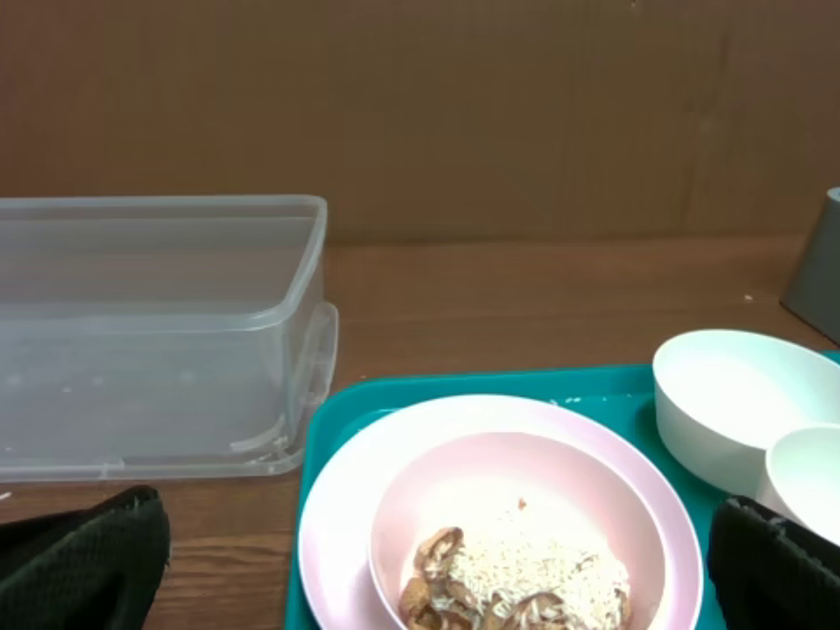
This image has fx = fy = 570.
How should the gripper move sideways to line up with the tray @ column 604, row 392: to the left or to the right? Right
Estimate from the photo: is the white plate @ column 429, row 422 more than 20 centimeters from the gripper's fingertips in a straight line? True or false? True
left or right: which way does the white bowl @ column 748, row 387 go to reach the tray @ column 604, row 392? Left
